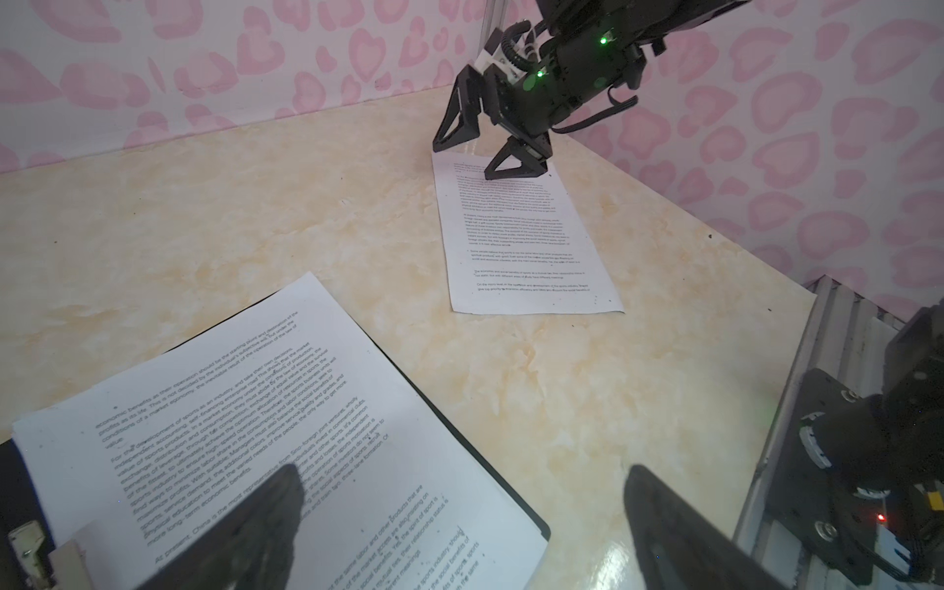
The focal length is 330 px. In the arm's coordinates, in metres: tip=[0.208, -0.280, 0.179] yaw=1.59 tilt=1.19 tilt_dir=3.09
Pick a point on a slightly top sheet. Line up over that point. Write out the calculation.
Slightly top sheet: pixel (522, 259)
Spot straight below the gripper: (414, 551)
Gap right in the image ≈ 0.112 m
Gap up in the image ≈ 0.275 m
Image right, in the arm's axes = (cos(yaw), sin(yaw)) = (cos(1.59), sin(1.59)) = (-0.019, 1.000)
Image up, in the arm's axes = (-sin(yaw), cos(yaw)) = (-1.000, -0.019)
Move = gap right · image right + gap up · image up = 0.112 · (-0.019, 1.000) + 0.275 · (-1.000, -0.019) = (-0.277, 0.107) m
Goal = tip + move = (0.208, -0.280) + (-0.277, 0.107) = (-0.069, -0.173) m
Distance to move = √((-0.277)² + 0.107²) = 0.297 m
Lined up before the move (within 0.02 m)? 0.297 ≥ 0.02, so no
